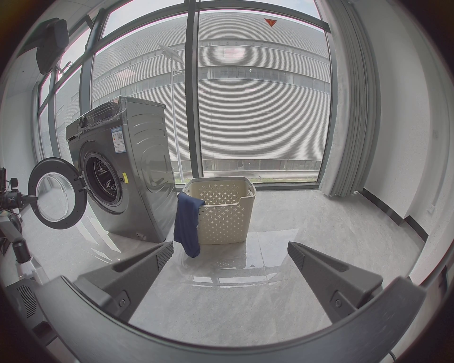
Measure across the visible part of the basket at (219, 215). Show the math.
Real size ≈ 41.2 cm
Edges: (219, 177), (220, 243)
Size in the image = sqrt((220 - 219)^2 + (243 - 177)^2) = 66 px
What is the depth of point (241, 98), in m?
1.00
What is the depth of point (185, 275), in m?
0.52
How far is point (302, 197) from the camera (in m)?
1.16
